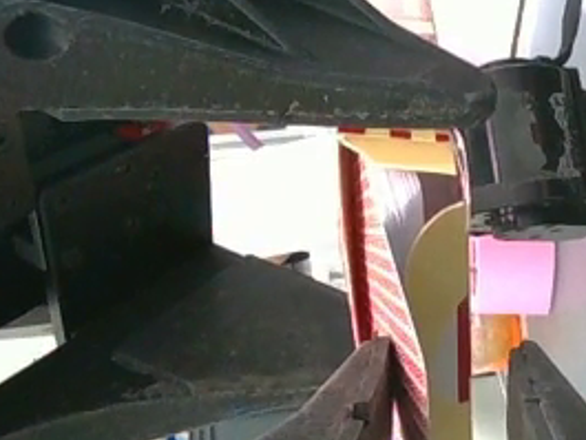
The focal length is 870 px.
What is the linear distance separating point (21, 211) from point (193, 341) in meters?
0.048

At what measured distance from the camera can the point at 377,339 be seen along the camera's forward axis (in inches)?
5.62

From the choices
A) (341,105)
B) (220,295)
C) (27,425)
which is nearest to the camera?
(341,105)

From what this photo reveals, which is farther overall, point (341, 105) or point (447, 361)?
point (341, 105)

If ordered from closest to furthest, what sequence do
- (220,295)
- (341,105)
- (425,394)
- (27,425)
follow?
(425,394) < (341,105) < (27,425) < (220,295)

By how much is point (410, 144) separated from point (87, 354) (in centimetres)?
9.7

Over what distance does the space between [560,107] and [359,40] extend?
0.246 metres

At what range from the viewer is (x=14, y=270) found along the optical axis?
0.696 ft

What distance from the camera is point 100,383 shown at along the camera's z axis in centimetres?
20.2

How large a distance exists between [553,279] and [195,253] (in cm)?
53.4

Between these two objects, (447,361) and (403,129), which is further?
(403,129)

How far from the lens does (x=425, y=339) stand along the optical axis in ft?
0.433

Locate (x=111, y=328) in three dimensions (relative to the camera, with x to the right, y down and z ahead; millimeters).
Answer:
(-42, 26, 218)

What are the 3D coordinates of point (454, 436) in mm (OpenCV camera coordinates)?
(25, 34, 133)

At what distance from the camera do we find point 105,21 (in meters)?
0.150

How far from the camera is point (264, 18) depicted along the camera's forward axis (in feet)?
0.548

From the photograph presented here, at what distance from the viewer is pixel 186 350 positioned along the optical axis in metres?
0.210

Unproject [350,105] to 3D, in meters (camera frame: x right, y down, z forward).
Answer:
(0.011, -0.020, 0.156)

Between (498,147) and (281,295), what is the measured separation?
19.6 centimetres

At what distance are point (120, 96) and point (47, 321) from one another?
0.306 ft

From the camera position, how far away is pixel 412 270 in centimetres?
13.3

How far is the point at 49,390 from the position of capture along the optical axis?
20.2cm

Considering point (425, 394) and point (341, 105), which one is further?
point (341, 105)
